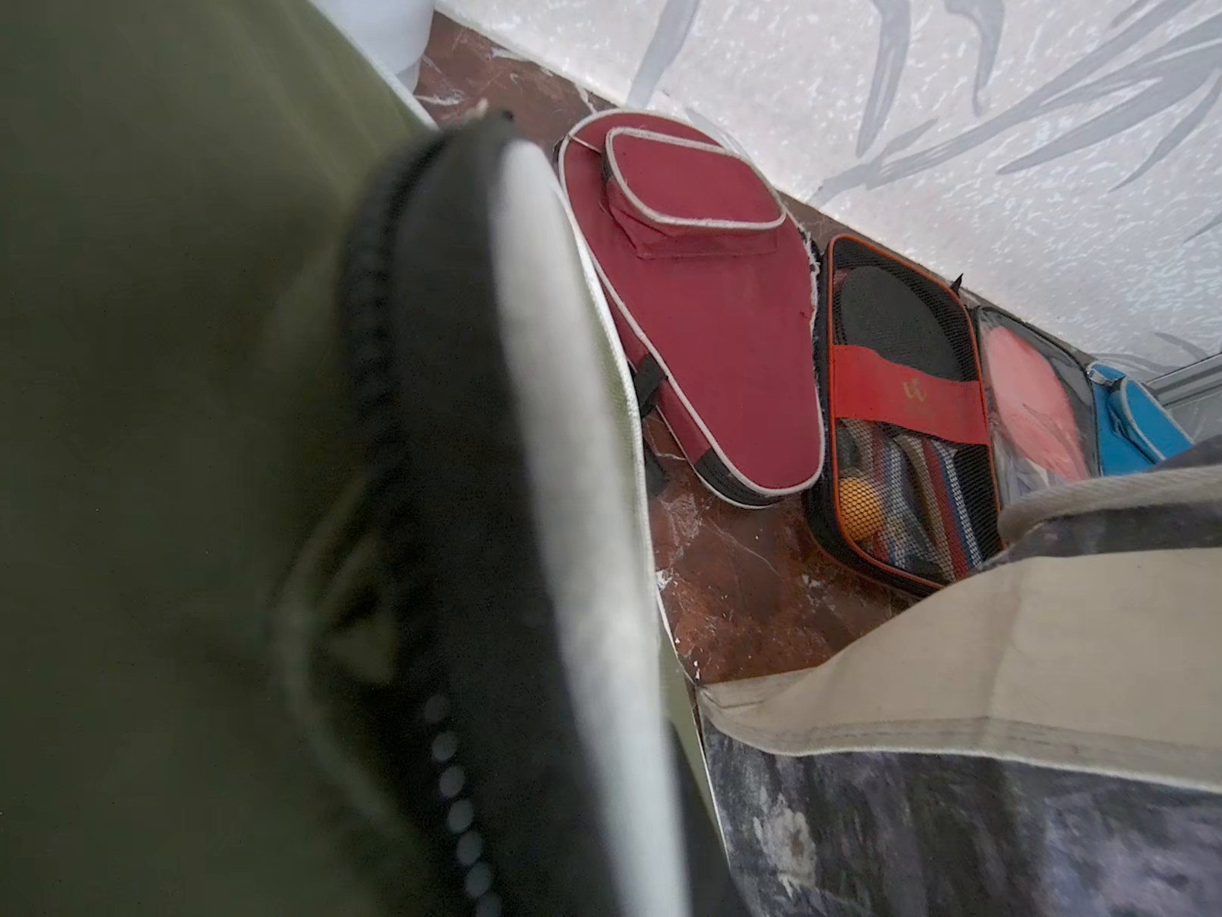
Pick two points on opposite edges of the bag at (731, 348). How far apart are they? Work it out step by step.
Actual size: about 27.7 cm
Endpoints: (649, 114), (783, 496)
Size in the image = sqrt((783 - 649)^2 + (496 - 114)^2) = 405 px
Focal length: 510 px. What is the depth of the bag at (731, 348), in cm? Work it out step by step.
Depth = focal length * actual size / size in the image = 510 * 27.7 / 405 = 34.9 cm
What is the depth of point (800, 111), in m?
0.455
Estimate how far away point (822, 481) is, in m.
0.339
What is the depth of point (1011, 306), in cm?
62.8
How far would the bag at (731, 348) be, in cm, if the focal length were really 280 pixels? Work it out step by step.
Depth = focal length * actual size / size in the image = 280 * 27.7 / 405 = 19.2 cm
